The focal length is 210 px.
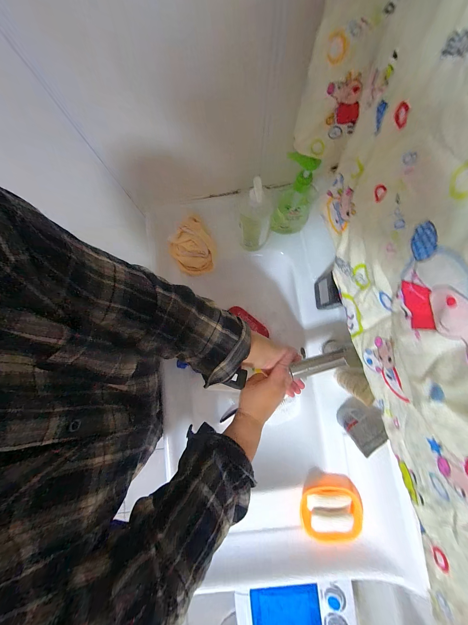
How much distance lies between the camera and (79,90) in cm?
30.5

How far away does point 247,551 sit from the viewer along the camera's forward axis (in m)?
0.441

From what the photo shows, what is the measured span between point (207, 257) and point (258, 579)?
675mm

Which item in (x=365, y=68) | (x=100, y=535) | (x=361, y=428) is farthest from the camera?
(x=361, y=428)

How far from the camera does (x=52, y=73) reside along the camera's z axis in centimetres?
28.3

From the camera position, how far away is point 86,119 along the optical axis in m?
0.345

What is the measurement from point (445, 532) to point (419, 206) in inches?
9.83

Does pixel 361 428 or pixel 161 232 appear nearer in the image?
pixel 361 428

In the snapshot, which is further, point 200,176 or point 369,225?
point 200,176

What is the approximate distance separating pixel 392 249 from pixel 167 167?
1.540ft

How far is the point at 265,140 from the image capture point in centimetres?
43.6

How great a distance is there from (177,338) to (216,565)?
48.7 cm

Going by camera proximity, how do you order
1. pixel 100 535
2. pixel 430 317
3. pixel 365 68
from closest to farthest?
1. pixel 430 317
2. pixel 365 68
3. pixel 100 535

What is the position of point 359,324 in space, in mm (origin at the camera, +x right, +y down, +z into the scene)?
(137, 14, 234)

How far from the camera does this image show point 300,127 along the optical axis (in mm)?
269

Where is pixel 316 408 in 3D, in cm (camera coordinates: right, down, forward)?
(21.2, 24.9, 55.4)

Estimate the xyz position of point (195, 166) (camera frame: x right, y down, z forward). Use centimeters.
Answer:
(-8.5, -31.9, 46.8)

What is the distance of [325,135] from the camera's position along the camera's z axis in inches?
10.16

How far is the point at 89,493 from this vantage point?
0.222 m

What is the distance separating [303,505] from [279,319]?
16.53 inches

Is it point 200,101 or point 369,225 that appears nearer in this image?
point 369,225

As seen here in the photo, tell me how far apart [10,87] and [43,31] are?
10.3 centimetres

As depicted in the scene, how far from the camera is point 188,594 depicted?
0.732ft
